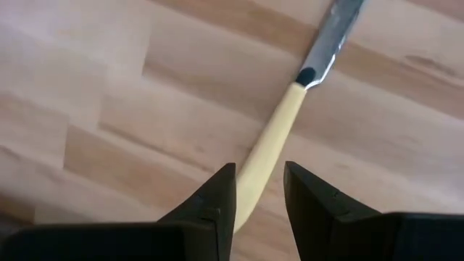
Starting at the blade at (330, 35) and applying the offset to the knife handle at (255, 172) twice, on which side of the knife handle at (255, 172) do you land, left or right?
left
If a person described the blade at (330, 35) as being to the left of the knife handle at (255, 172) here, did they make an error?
yes
